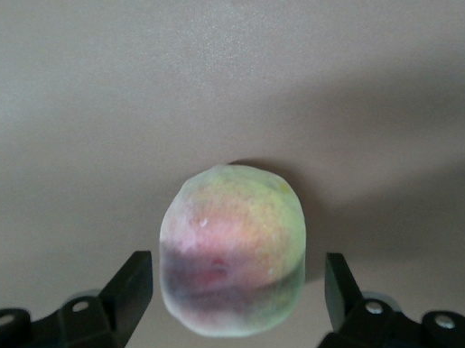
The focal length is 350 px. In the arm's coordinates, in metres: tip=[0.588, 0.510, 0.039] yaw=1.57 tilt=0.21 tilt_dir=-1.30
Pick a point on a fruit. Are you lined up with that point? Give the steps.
Fruit: pixel (233, 263)
Going straight down, the gripper lands at: (241, 265)
Error right in the image ≈ 0.003 m
Error up in the image ≈ 0.012 m
Image right, in the arm's axes = (cos(yaw), sin(yaw)) = (cos(1.57), sin(1.57)) = (0.001, 1.000)
Image up, in the arm's axes = (-sin(yaw), cos(yaw)) = (-1.000, 0.001)
Move = error right · image right + error up · image up = 0.003 · (0.001, 1.000) + 0.012 · (-1.000, 0.001) = (-0.012, 0.003) m
Target = tip + move = (0.588, 0.510) + (-0.012, 0.003) = (0.576, 0.513) m
Distance to move = √((-0.012)² + 0.003²) = 0.012 m
Lined up (within 0.02 m)? 0.012 < 0.02, so yes
